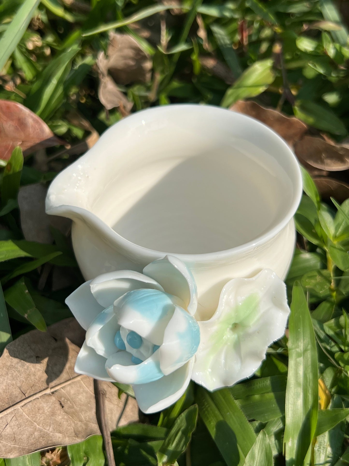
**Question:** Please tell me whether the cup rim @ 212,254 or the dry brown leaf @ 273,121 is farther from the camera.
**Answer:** The dry brown leaf

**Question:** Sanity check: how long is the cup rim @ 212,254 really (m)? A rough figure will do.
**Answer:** 0.09 metres

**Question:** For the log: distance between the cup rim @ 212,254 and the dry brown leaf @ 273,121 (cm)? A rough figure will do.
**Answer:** 15 centimetres

